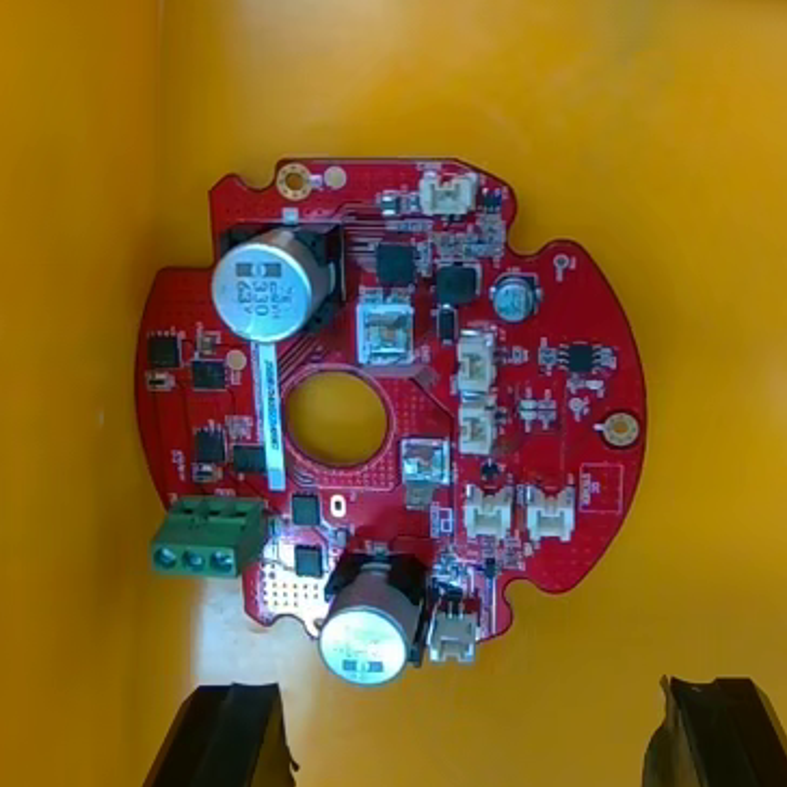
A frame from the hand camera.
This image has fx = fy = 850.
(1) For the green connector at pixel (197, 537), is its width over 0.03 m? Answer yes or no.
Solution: no
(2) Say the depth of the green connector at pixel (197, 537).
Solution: ~14.6 cm
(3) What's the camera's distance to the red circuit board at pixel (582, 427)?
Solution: ~14.7 cm
